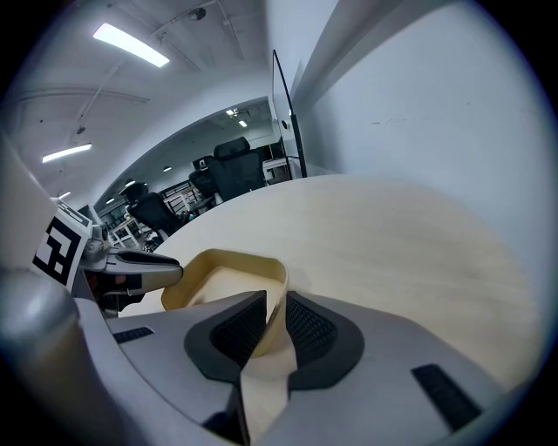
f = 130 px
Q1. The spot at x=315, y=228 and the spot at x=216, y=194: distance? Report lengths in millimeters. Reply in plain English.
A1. Going straight from the spot at x=315, y=228 to the spot at x=216, y=194 covers 1714 millimeters.

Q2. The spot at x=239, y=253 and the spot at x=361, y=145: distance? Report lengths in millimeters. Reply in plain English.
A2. Going straight from the spot at x=239, y=253 to the spot at x=361, y=145 covers 892 millimeters.

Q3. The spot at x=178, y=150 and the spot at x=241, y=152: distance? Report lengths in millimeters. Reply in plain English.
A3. Going straight from the spot at x=178, y=150 to the spot at x=241, y=152 covers 5204 millimeters.

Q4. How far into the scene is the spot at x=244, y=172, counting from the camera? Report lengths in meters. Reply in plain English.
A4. In camera coordinates, the spot at x=244, y=172 has a depth of 1.194 meters.

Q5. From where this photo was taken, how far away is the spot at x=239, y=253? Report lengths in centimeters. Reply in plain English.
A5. The estimated depth of the spot at x=239, y=253 from the camera is 16.1 centimeters.

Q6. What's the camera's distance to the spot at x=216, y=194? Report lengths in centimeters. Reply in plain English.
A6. The estimated depth of the spot at x=216, y=194 from the camera is 167.8 centimeters.

